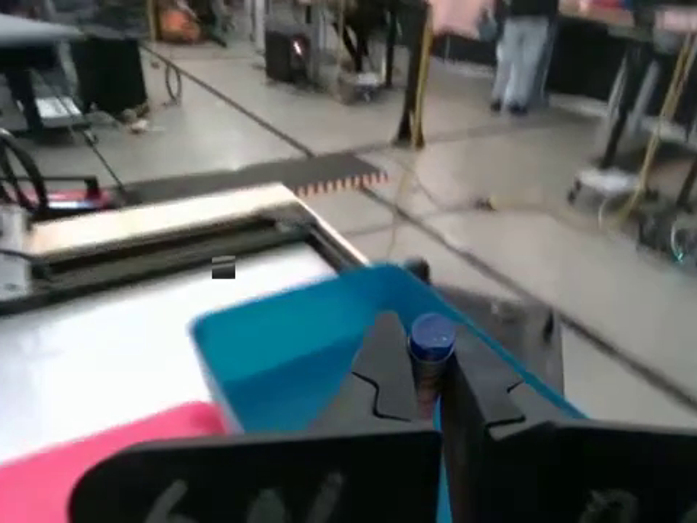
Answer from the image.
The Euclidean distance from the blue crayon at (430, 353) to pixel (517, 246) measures 244 cm.
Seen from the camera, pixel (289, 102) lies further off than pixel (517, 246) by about 193 cm.
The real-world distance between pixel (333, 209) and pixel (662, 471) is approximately 259 cm.
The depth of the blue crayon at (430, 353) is 9 cm.
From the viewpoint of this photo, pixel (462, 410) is 7 cm away.
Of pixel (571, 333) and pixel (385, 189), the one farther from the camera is pixel (385, 189).
